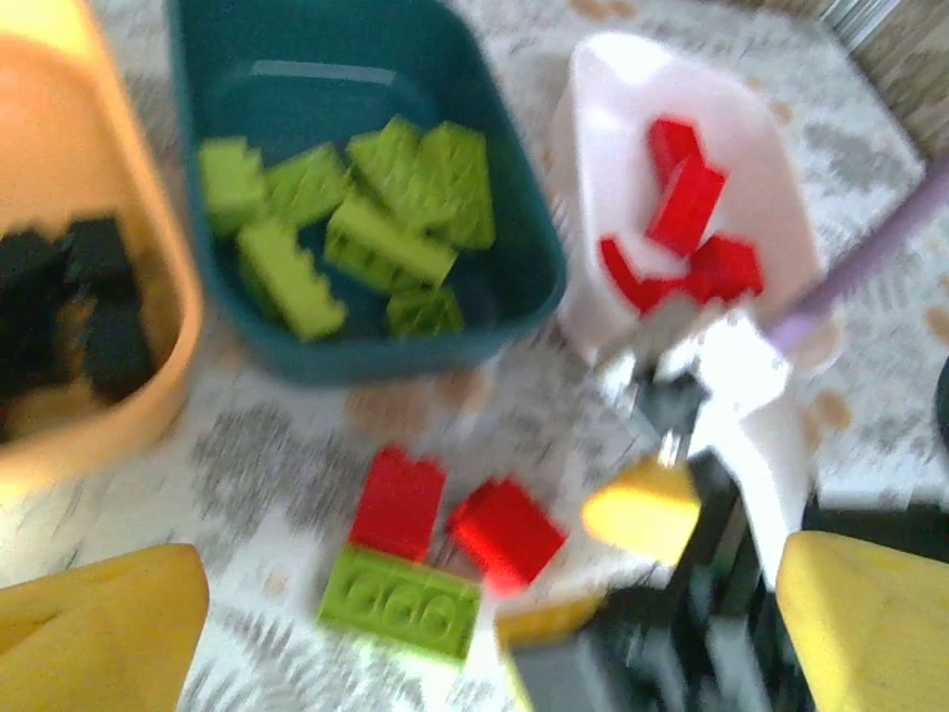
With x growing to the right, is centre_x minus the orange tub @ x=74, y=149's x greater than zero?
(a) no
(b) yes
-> b
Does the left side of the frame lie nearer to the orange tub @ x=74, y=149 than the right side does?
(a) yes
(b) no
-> a
